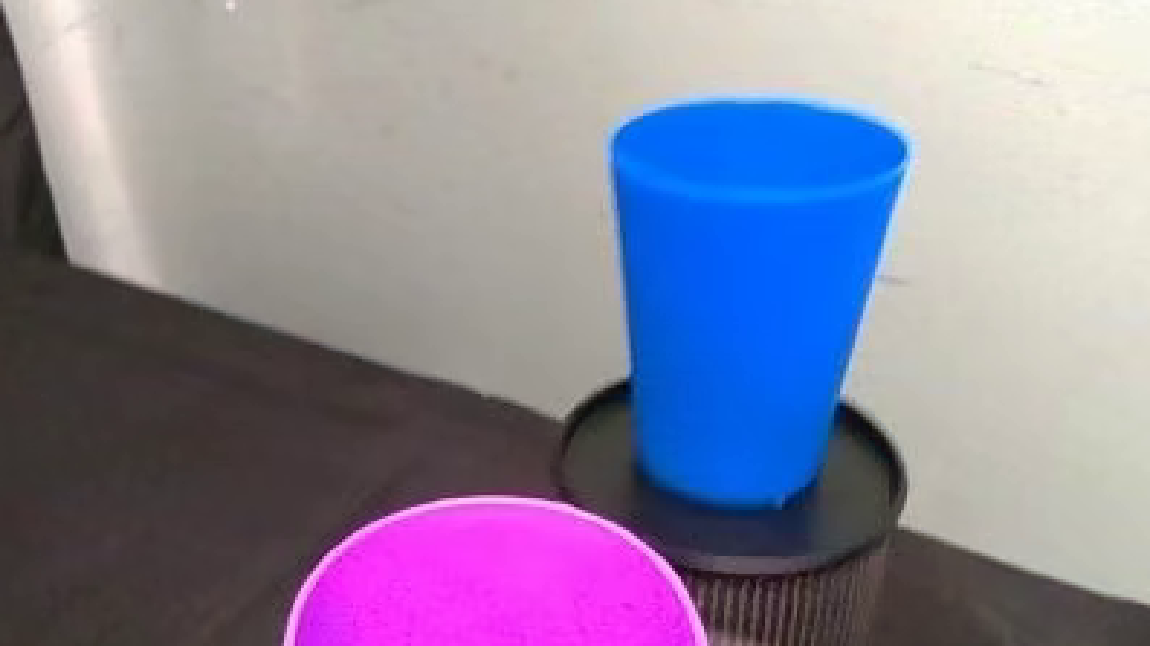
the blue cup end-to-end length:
9.4 cm
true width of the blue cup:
4.9 cm
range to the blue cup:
21.9 cm
